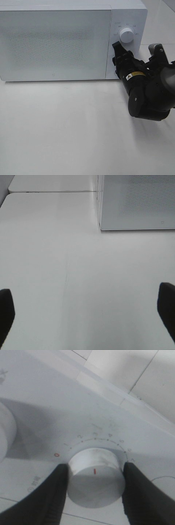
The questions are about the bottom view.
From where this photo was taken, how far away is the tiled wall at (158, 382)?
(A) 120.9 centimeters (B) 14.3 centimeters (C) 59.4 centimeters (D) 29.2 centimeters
(D) 29.2 centimeters
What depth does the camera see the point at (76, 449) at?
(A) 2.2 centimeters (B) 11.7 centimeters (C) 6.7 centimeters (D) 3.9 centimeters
(B) 11.7 centimeters
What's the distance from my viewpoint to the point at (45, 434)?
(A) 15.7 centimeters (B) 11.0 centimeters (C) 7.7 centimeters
(B) 11.0 centimeters
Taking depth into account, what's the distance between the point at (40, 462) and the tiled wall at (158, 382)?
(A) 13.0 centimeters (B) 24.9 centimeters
(B) 24.9 centimeters
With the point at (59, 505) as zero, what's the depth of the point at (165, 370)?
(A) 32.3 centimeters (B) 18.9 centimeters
(B) 18.9 centimeters
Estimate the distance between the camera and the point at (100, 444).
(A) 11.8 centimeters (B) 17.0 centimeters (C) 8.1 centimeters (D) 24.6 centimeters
(A) 11.8 centimeters
